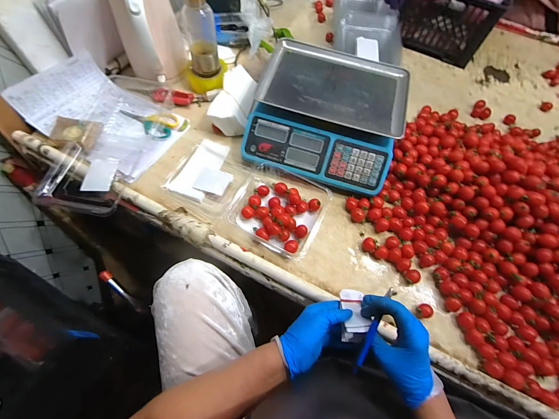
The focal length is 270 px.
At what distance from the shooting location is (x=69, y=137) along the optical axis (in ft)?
2.018

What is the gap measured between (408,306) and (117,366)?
773mm

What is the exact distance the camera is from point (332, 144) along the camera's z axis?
0.601m

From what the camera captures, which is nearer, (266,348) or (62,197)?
(266,348)

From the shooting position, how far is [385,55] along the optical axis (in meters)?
0.795

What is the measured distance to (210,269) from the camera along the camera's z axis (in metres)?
0.518

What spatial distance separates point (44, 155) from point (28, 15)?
281 mm

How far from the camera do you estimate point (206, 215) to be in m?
0.594

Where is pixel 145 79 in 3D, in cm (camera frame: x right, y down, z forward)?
(-37.1, -35.8, 74.7)

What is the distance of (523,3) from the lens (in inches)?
37.69

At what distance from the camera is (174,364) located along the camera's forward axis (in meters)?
0.445

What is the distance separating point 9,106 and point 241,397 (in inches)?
30.16

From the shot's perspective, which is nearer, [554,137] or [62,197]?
[62,197]

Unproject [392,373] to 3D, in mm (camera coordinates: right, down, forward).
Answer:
(155, 225, 369)

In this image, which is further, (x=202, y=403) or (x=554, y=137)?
(x=554, y=137)

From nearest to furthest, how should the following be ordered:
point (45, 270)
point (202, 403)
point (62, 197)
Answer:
point (202, 403) → point (62, 197) → point (45, 270)

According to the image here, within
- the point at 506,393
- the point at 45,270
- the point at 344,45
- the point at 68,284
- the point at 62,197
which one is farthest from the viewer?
the point at 68,284

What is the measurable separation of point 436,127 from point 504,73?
492mm

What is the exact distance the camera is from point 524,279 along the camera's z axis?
1.746ft

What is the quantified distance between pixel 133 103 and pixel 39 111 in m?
0.202

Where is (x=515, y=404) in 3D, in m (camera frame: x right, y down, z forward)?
(0.391, 0.322, 0.448)

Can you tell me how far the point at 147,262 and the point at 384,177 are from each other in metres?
0.958

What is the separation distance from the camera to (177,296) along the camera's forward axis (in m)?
0.458
